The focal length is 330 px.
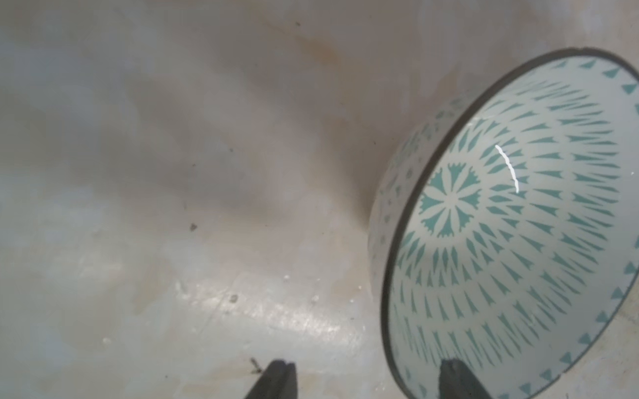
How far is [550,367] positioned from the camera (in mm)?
125

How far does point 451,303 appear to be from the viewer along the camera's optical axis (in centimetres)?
14.4

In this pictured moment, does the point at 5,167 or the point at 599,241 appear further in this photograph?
the point at 599,241

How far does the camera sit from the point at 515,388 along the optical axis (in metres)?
0.12

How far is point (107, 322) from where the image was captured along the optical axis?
0.13m

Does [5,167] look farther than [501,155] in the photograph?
No

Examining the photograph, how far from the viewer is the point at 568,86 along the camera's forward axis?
0.10 metres

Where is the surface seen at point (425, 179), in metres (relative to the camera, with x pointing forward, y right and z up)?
(0.076, 0.025, 0.005)

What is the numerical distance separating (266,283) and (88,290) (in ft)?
0.19

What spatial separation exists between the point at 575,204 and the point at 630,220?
19mm

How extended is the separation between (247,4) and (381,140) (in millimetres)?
66

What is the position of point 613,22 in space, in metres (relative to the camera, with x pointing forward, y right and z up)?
(0.146, 0.148, 0.083)

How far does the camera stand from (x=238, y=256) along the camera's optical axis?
5.15 inches

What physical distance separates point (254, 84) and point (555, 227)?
0.14 meters

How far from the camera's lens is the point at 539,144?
0.13 m

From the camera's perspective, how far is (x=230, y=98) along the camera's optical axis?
11.1 cm

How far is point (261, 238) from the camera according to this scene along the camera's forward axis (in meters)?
0.13

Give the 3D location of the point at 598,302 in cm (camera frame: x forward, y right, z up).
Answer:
(12.5, 11.4, -3.9)

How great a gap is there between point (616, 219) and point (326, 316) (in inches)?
4.95

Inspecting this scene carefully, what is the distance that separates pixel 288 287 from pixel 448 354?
0.224 ft

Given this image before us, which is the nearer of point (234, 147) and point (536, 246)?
point (234, 147)
